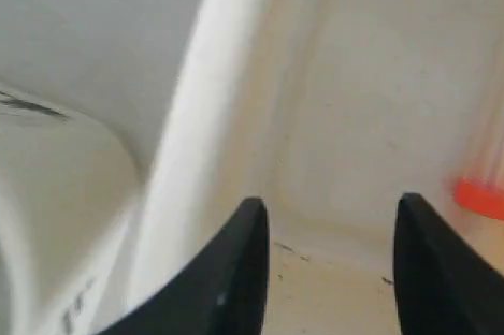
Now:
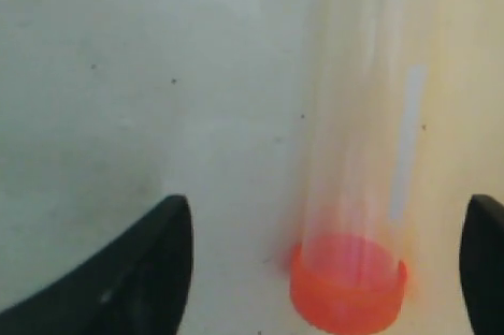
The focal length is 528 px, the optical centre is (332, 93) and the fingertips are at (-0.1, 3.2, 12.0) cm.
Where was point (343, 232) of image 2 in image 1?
[488, 162]
